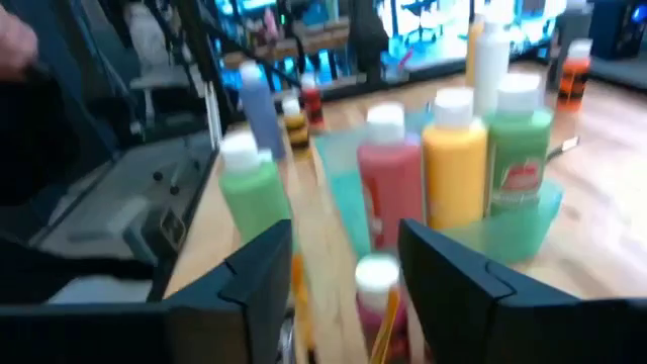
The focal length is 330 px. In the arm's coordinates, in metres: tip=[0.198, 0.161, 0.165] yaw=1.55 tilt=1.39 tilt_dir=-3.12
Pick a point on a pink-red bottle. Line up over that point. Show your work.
Pink-red bottle: at (389, 155)
Where the gripper would land: below the image
Offset right in the image ~ 0.028 m
Offset up in the image ~ 0.131 m
Image right, in the arm's axes = (cos(yaw), sin(yaw)) = (cos(1.55), sin(1.55)) = (0.021, 1.000)
Image up, in the arm's axes = (-sin(yaw), cos(yaw)) = (-1.000, 0.021)
Move = offset right * image right + offset up * image up = 0.028 * (0.021, 1.000) + 0.131 * (-1.000, 0.021) = (-0.130, 0.031) m
Goal = tip + move = (0.198, 0.161) + (-0.130, 0.031) = (0.068, 0.192) m
Distance to move = sqrt((-0.130)**2 + 0.031**2) = 0.134 m
Lined up to begin with (within 0.02 m)? 0.134 >= 0.02, so no
